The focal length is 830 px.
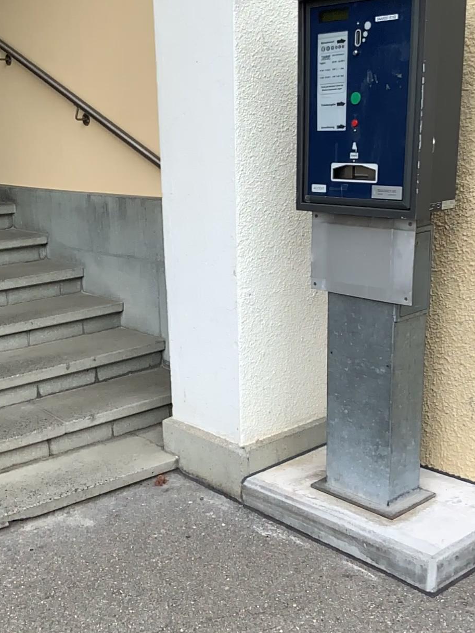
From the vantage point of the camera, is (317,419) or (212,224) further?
(317,419)

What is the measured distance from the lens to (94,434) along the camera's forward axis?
3416mm

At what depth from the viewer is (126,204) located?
408 cm

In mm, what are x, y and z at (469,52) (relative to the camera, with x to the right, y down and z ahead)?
(724, -825, 2687)

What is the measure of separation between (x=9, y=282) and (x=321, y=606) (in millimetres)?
2446

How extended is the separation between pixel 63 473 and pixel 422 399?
1.39 meters

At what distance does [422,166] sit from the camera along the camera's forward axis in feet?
8.27

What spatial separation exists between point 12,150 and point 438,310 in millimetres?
2768

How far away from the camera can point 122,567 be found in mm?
2665

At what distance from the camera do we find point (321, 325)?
3160 millimetres

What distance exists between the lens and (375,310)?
265cm

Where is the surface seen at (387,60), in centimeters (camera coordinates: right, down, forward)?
(42, -72, 242)

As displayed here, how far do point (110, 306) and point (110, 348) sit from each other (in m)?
0.34

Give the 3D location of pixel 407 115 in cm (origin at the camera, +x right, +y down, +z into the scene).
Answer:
(48, -57, 241)

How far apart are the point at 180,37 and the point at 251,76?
0.96 ft

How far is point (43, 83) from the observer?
441cm

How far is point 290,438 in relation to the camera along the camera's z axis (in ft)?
10.3

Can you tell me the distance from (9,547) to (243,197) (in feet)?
4.75

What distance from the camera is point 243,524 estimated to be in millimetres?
2935
